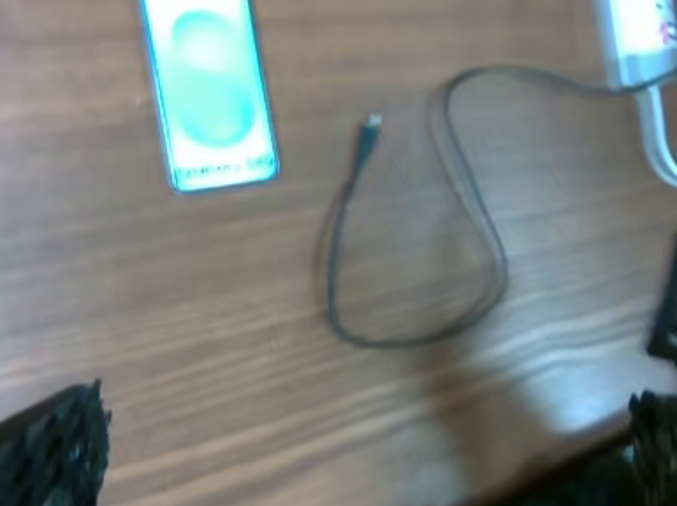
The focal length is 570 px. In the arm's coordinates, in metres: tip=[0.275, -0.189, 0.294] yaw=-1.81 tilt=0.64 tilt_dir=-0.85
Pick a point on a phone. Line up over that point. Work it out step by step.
Phone: at (199, 21)
Going straight down, the gripper lands at: (197, 290)
Gap right in the picture ≈ -0.005 m
Gap up in the picture ≈ 0.183 m
Picture right, in the arm's axes = (cos(yaw), sin(yaw)) = (cos(-1.81), sin(-1.81)) = (-0.237, -0.972)
Picture up, in the arm's axes = (-sin(yaw), cos(yaw)) = (0.972, -0.237)
Move = gap right * picture right + gap up * picture up = -0.005 * (-0.237, -0.972) + 0.183 * (0.972, -0.237) = (0.179, -0.039) m
Goal = tip + move = (0.275, -0.189) + (0.179, -0.039) = (0.454, -0.228) m
Length of the move = sqrt(0.179^2 + (-0.039)^2) = 0.183 m
Lined up before the move (within 0.02 m)? 0.183 >= 0.02, so no
